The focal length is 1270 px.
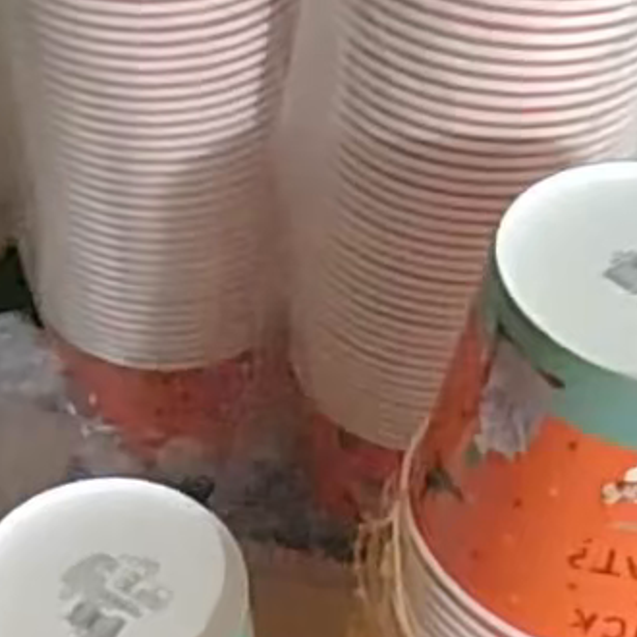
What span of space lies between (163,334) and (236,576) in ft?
0.655

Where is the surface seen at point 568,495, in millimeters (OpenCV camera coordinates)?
(88, 63, 460)

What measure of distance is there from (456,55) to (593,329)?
0.176m

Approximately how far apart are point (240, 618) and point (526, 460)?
181 millimetres

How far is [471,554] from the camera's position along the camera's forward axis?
0.507m

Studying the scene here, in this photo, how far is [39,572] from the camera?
0.585 metres

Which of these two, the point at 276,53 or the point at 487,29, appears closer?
the point at 487,29

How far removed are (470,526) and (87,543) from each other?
0.195 meters

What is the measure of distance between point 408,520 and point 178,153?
24.2cm

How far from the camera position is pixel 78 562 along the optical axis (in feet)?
1.945

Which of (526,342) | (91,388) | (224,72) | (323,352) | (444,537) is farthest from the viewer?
(91,388)

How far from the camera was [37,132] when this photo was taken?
682 mm

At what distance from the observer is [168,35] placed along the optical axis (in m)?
0.625

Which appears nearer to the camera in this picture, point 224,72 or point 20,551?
point 20,551

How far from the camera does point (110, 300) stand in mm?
733

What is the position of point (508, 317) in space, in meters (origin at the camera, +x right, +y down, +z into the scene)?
(0.066, 0.000, 0.454)

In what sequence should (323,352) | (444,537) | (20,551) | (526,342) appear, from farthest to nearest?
(323,352) → (20,551) → (444,537) → (526,342)

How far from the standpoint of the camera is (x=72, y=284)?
733mm

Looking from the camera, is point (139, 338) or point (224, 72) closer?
point (224, 72)

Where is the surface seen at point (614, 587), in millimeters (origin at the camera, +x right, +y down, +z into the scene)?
(107, 98, 473)

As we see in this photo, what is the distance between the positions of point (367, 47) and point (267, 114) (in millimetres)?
103

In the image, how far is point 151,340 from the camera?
2.451ft

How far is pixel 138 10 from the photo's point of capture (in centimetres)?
61.7
